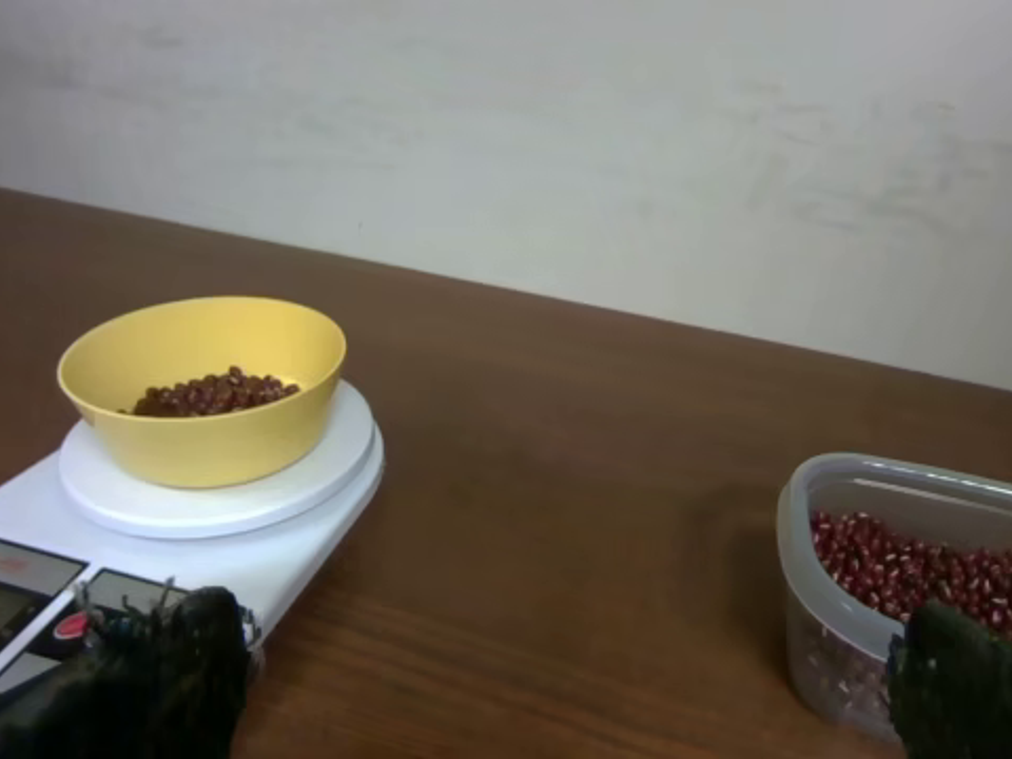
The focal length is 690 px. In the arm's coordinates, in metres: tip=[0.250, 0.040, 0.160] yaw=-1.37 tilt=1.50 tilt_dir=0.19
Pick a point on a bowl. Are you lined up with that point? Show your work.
Bowl: at (178, 340)
Spot straight below the gripper: below the image
Error right in the image ≈ -0.202 m
Error up in the image ≈ 0.254 m
Image right, in the arm's axes = (cos(yaw), sin(yaw)) = (cos(-1.37), sin(-1.37)) = (0.199, -0.980)
Image up, in the arm's axes = (-sin(yaw), cos(yaw)) = (0.980, 0.199)
Move = error right × image right + error up × image up = -0.202 × (0.199, -0.980) + 0.254 × (0.980, 0.199) = (0.209, 0.249) m
New position = tip + move = (0.250, 0.040) + (0.209, 0.249) = (0.459, 0.289) m
Distance to move = √(0.209² + 0.249²) = 0.325 m
Lined up (within 0.02 m)? 0.325 ≥ 0.02, so no
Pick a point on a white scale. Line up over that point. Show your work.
White scale: at (74, 523)
Spot straight below the gripper: below the image
Error right in the image ≈ -0.206 m
Error up in the image ≈ 0.160 m
Image right, in the arm's axes = (cos(yaw), sin(yaw)) = (cos(-1.37), sin(-1.37)) = (0.199, -0.980)
Image up, in the arm's axes = (-sin(yaw), cos(yaw)) = (0.980, 0.199)
Move = error right × image right + error up × image up = -0.206 × (0.199, -0.980) + 0.160 × (0.980, 0.199) = (0.116, 0.234) m
New position = tip + move = (0.250, 0.040) + (0.116, 0.234) = (0.366, 0.274) m
Distance to move = √(0.116² + 0.234²) = 0.261 m
Lined up to begin with (within 0.02 m)? 0.261 ≥ 0.02, so no
